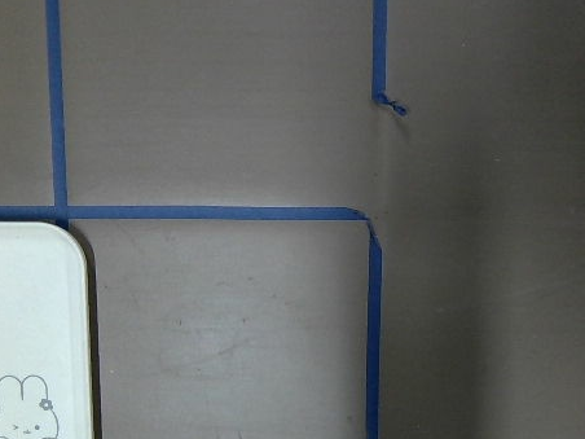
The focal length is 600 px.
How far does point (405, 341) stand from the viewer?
46.1 cm

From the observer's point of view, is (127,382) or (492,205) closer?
(492,205)

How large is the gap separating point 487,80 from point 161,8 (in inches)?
9.68

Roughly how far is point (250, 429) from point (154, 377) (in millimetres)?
86

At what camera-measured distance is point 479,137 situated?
445mm

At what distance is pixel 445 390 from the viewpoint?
1.517ft

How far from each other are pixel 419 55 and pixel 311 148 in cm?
10.5

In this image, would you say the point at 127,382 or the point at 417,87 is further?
the point at 127,382

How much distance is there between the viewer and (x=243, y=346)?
0.471m

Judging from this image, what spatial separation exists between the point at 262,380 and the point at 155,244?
5.30 inches

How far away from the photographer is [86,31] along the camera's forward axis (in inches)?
18.11

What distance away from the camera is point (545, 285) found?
0.451 m

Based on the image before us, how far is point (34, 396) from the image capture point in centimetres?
48.4

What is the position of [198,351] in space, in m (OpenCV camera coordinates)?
(-0.074, 0.104, 0.473)

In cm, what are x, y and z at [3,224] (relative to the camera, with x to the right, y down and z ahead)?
(-21.8, 0.4, 46.8)

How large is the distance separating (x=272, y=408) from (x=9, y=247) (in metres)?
0.239

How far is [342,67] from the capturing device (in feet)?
1.471

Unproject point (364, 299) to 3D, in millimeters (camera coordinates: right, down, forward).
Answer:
(56, 62, 461)

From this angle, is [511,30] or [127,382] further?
[127,382]

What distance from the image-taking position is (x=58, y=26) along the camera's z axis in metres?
0.461

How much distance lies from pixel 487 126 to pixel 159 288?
0.278 meters
